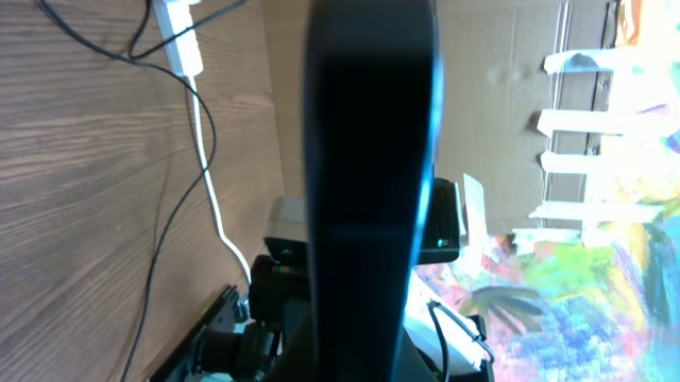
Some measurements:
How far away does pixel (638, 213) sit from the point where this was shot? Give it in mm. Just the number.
946
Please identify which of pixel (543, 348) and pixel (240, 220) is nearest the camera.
pixel (240, 220)
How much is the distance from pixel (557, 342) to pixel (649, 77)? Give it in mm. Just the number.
819
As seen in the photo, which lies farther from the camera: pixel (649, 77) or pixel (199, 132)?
pixel (649, 77)
